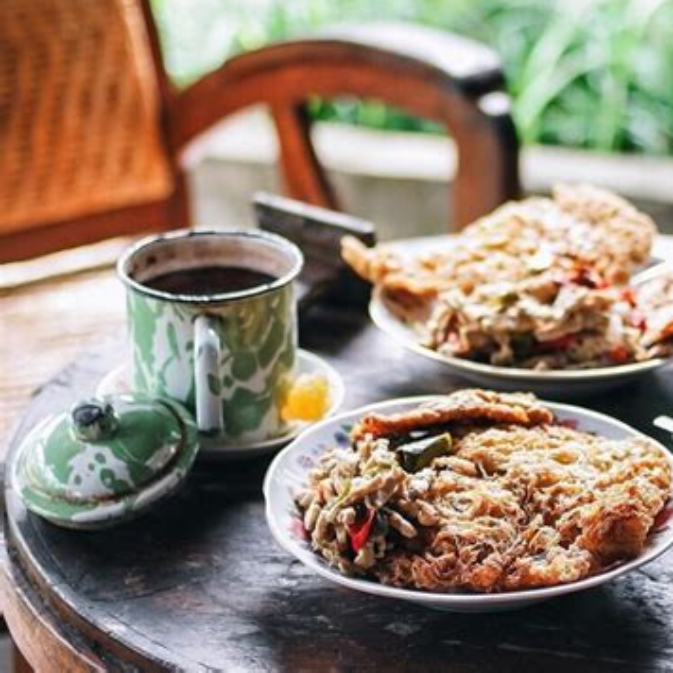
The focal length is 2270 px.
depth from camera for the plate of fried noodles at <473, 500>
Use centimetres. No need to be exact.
Looking through the camera, the plate of fried noodles at <473, 500> is about 101 centimetres away.
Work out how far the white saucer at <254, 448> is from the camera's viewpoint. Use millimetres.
In this image, the depth of the white saucer at <254, 448> is roughly 1125 millimetres.
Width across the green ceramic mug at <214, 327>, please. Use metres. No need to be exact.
The green ceramic mug at <214, 327> measures 0.08 metres across.
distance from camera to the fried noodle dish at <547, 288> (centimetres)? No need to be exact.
The estimated depth of the fried noodle dish at <547, 288> from the camera is 120 centimetres.
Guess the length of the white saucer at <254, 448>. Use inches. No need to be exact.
The overall length of the white saucer at <254, 448> works out to 5 inches.
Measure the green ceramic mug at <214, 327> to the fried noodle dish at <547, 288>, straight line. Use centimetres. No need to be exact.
The estimated distance from the fried noodle dish at <547, 288> to the green ceramic mug at <214, 327> is 19 centimetres.
